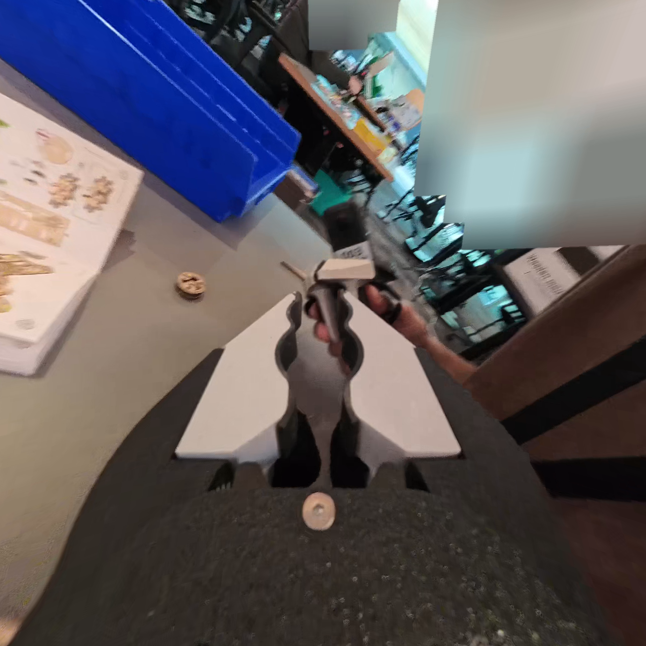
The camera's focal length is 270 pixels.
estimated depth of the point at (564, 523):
189 millimetres
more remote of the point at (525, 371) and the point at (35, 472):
The point at (525, 371)
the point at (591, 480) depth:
179 millimetres
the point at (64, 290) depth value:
176 millimetres
